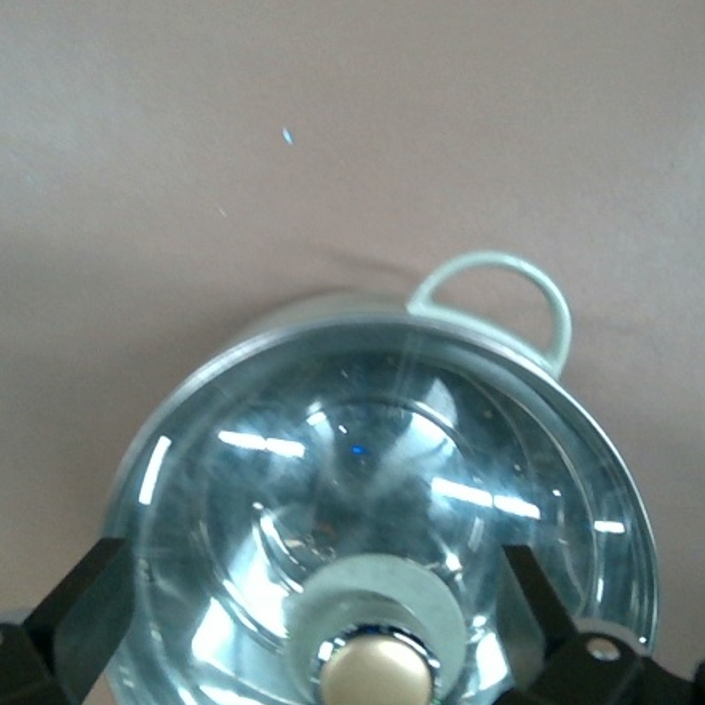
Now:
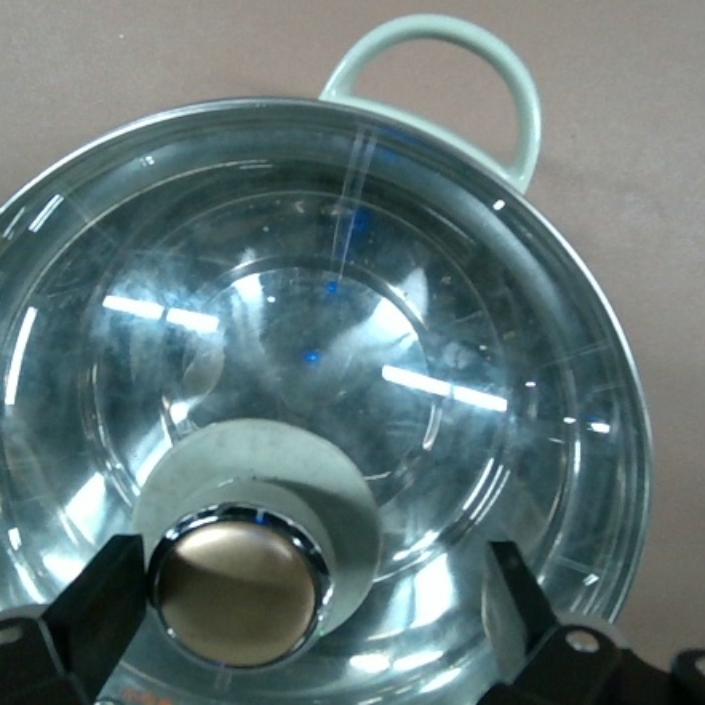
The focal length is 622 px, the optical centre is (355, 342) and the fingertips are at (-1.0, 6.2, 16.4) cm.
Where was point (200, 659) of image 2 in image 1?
out of view
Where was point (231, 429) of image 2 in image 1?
[357, 562]
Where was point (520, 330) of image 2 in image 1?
[546, 452]
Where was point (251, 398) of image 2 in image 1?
[329, 508]
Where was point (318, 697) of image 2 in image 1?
out of view
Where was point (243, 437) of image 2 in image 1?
[368, 567]
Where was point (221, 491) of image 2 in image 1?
[355, 612]
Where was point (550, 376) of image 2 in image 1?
[572, 486]
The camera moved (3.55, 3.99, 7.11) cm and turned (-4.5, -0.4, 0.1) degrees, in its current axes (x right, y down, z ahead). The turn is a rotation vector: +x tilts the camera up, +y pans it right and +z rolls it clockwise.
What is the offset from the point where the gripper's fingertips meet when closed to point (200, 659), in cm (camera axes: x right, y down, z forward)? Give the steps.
Same point in image 1: out of view, so can't triangulate
Depth ≈ 14.8 cm
Right of the camera = (x - centre x) * depth / focal length = (200 - 355) * 14.8 / 622 = -3.7 cm
Down from the camera = (y - centre y) * depth / focal length = (659 - 342) * 14.8 / 622 = 7.5 cm
Offset = (right, down, depth) - fingertips = (-3.7, 7.5, 14.8) - (-1.0, 6.2, 16.4) = (-2.7, 1.3, -1.6) cm
Is that point where the fingertips would close? maybe
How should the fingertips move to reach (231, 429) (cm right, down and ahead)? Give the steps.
Same point in image 1: (357, 562)
Lens distortion: small
Corrected for the turn = (357, 562) rotated by (4.5, 0.4, -0.1) degrees = (362, 508)
Disparity in x = 362 - 231 = 131 px
Pixels from centre = 362 - 355 = 7 px
Depth = (focal length * move right - pixels from centre * move ahead) / disparity = (622 * 3.55 - 7 * 7.11) / 131 = (2208.1 - 49.77) / 131 = 2158.33 / 131 = 16.5 cm
Right of the camera = (x - centre x) * depth / focal length = (231 - 355) * 16.5 / 622 = -3.3 cm
Down from the camera = (y - centre y) * depth / focal length = (429 - 342) * 16.5 / 622 = 2.3 cm
Offset = (right, down, depth) - fingertips = (-3.3, 2.3, 16.5) - (-1.0, 6.2, 16.4) = (-2.3, -3.9, 0.1) cm
Is that point where the fingertips would close? no
